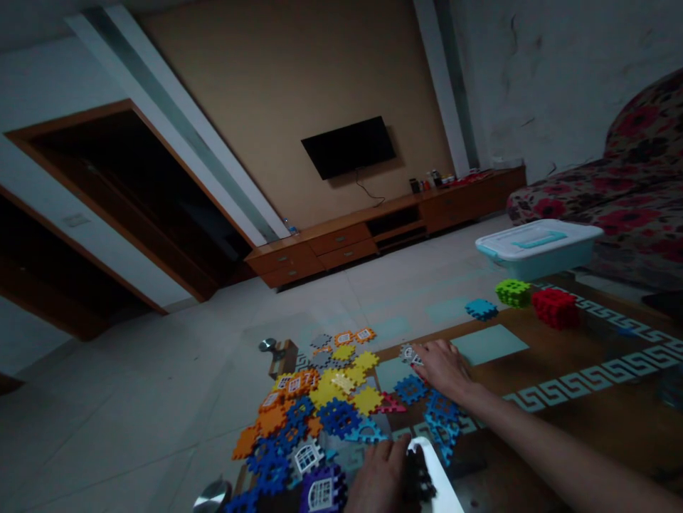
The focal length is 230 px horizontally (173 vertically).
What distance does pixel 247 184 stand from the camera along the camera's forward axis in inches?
75.21

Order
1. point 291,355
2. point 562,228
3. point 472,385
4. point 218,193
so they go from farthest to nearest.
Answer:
point 218,193, point 291,355, point 562,228, point 472,385

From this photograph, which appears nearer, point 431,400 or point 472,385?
point 472,385

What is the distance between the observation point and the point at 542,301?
406 millimetres

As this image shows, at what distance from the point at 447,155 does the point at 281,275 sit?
2212 mm

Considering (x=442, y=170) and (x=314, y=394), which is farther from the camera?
(x=442, y=170)

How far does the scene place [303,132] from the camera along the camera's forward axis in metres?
1.79

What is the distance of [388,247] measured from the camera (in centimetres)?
215.3

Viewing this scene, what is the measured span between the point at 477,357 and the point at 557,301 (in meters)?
0.21

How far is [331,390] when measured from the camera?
0.47 metres

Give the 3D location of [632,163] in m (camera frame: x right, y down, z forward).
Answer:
(1.460, -0.618, 0.982)

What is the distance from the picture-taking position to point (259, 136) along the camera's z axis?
184.3 centimetres

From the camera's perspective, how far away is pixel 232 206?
2.00 meters

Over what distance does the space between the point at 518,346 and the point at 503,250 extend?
29.9cm

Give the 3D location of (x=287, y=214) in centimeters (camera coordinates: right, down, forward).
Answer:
(-51.0, -53.9, 219.4)

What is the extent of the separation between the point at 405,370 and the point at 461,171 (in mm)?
2492

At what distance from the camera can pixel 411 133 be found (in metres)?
1.92

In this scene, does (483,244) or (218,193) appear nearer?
(483,244)

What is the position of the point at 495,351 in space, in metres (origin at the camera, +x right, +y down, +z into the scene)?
(0.307, 0.251, 0.429)

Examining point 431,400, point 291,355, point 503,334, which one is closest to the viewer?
point 431,400

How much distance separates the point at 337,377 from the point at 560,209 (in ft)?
3.97

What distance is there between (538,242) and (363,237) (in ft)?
4.79

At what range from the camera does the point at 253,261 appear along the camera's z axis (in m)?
1.90
